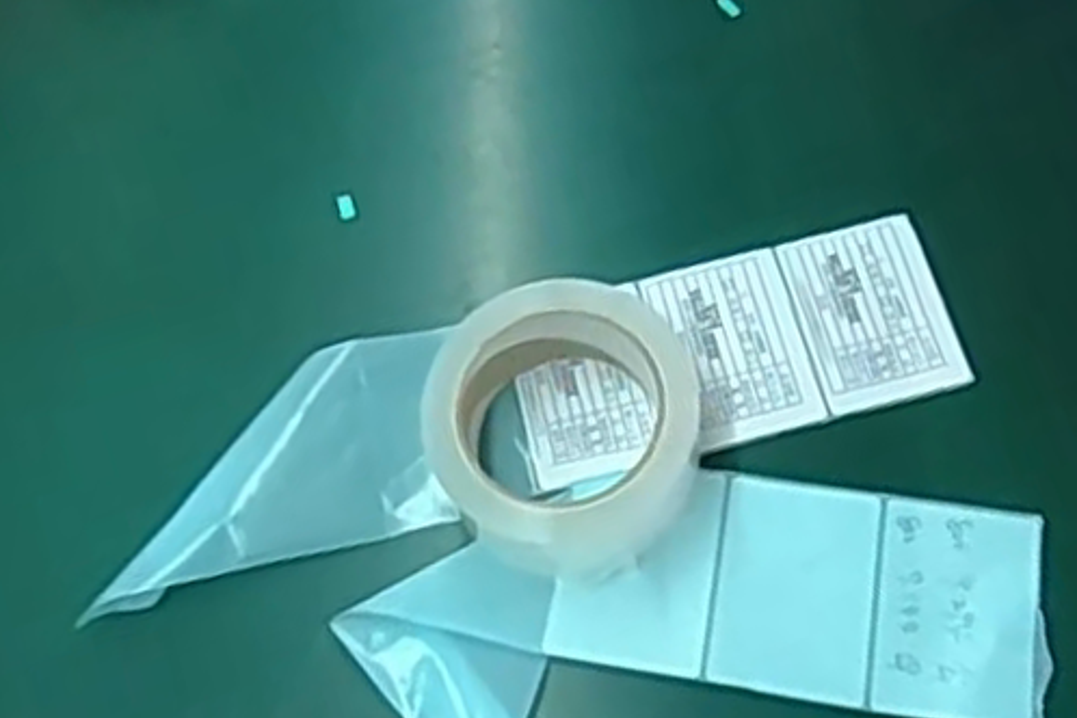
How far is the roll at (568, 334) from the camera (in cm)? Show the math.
Endpoints: (560, 279), (560, 577)
Actual size ~ 11.6 cm
Apparent size = 577 - 279 = 298 px
Focal length ~ 1400 px
Depth = focal length * actual size / apparent size = 1400 * 11.6 / 298 = 54.5 cm
